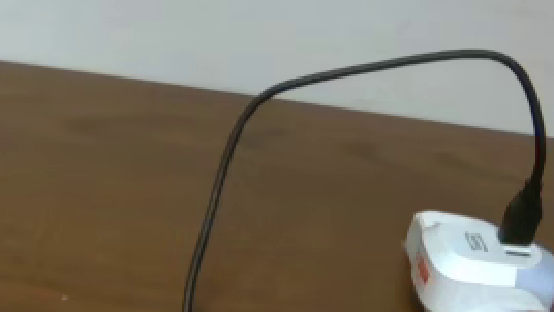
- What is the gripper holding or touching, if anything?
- No gripper is clearly visible.
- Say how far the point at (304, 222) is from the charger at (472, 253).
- ~13.0 cm.
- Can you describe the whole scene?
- A brown surface meets a pale, plain background along a slightly slanted line. A black cable loops across the view, and one end goes into a white device that has some red marking on its side.
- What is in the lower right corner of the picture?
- It is a white plastic device, possibly a charger or adapter.
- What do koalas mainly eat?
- Koalas mainly eat eucalyptus leaves.
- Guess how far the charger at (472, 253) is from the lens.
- ~34.2 cm.
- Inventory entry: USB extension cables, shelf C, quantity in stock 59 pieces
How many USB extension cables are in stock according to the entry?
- The entry lists 59 pieces in stock.
